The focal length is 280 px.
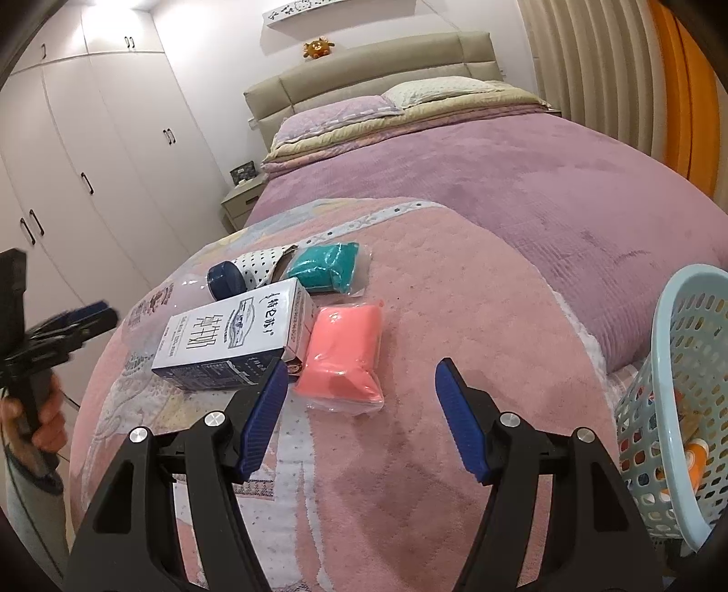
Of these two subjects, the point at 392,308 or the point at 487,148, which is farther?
the point at 487,148

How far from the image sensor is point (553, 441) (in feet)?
0.211

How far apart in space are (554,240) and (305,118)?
4.747 feet

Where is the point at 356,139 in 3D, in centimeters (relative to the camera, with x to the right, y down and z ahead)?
(-4.0, -78.1, 124.2)

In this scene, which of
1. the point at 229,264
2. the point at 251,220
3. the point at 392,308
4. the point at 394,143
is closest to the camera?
the point at 392,308

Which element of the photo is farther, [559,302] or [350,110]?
[350,110]

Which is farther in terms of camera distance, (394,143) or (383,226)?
(394,143)

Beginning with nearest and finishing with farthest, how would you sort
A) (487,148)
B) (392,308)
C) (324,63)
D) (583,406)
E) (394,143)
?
(583,406)
(392,308)
(487,148)
(394,143)
(324,63)

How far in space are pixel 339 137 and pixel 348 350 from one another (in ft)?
4.514

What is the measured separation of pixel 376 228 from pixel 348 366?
0.481ft

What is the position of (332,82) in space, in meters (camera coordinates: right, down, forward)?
(-0.217, -1.423, 1.460)

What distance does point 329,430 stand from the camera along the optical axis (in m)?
0.141

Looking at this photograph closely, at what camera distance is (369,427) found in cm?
13.5

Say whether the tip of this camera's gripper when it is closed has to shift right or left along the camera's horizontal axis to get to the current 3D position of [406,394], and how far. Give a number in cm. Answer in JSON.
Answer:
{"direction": "right", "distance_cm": 2.1}

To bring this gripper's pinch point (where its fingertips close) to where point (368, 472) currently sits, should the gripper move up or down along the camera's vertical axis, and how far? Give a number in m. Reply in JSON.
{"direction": "down", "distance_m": 0.050}

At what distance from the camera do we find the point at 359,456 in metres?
0.126

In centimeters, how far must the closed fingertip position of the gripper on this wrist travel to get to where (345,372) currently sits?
1.5

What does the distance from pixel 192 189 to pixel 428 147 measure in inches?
59.36

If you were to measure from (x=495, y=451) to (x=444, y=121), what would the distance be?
1515mm

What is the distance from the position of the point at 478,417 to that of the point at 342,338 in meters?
0.092

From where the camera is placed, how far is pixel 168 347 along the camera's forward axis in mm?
173

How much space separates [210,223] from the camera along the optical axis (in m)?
1.687

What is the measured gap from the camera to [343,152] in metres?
1.252

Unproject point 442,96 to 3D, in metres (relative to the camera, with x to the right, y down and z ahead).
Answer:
(0.417, -1.082, 1.197)

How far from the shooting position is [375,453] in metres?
0.125

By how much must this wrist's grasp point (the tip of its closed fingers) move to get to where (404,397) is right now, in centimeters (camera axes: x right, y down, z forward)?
(2.0, 1.7, 1.2)

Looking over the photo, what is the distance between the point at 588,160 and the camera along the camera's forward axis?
620 millimetres
